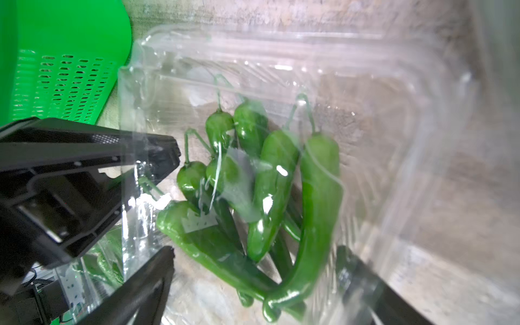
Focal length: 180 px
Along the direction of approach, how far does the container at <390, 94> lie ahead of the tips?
About 3.8 cm
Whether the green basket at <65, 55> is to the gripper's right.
No
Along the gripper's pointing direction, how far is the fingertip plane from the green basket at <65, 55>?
About 11.2 cm
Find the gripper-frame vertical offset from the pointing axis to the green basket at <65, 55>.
Up 9.0 cm
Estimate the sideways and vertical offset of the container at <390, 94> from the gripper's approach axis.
Right 7.2 cm, then up 7.2 cm
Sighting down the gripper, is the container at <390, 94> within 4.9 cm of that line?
No
